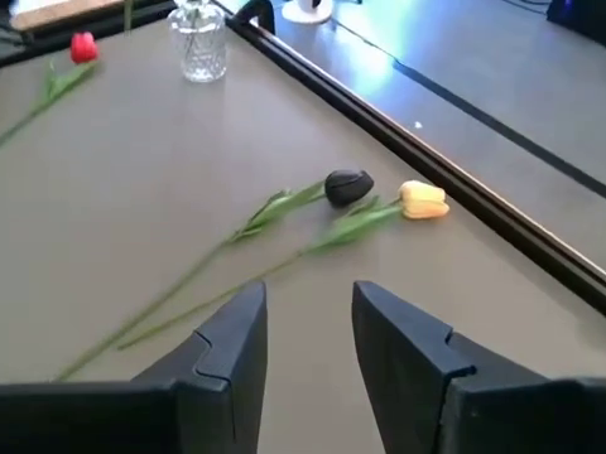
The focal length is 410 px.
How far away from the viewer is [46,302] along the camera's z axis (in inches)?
13.20

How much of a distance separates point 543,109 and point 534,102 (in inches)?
2.17

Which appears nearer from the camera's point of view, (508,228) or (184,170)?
(508,228)

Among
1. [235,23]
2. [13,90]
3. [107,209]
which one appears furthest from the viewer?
[235,23]

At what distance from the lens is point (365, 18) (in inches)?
101.59

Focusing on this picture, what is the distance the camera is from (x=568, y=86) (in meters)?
2.172

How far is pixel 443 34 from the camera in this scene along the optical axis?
248.1 cm

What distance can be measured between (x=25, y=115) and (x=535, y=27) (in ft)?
9.573

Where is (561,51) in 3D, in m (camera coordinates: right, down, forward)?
(1.455, -0.997, 2.397)

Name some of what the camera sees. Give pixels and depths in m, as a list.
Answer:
- near-black tulip (347, 187): 0.396 m
- cream-yellow tulip (422, 199): 0.392 m

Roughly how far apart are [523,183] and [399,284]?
1.592 meters

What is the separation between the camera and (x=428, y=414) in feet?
0.220

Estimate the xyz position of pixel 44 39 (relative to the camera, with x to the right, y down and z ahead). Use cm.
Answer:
(-38.7, -28.1, 58.9)

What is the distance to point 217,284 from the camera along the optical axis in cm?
35.5

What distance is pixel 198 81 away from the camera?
0.550 m

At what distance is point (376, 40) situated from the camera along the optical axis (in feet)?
7.905

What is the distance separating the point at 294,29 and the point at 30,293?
8.126 feet
